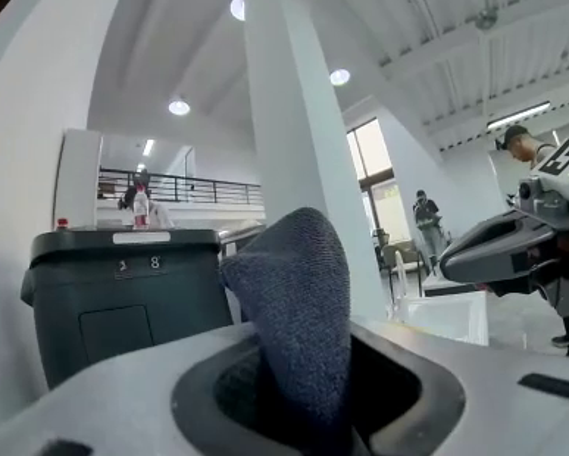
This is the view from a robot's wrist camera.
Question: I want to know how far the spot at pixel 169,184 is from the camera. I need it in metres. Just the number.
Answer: 4.99

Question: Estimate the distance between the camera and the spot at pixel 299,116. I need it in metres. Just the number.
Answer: 0.56

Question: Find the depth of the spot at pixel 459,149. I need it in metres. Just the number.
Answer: 3.62

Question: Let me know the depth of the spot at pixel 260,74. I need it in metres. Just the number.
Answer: 0.69

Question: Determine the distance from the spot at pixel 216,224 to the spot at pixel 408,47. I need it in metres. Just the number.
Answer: 5.01

